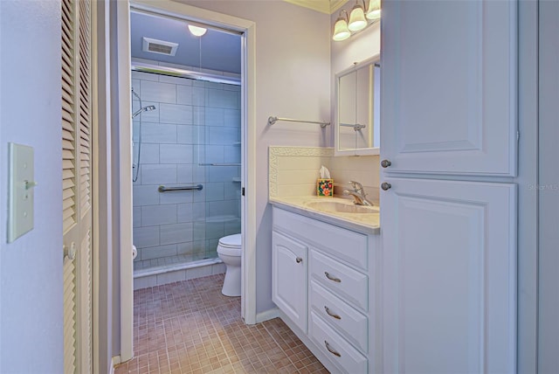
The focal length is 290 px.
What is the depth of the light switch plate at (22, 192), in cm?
33.6
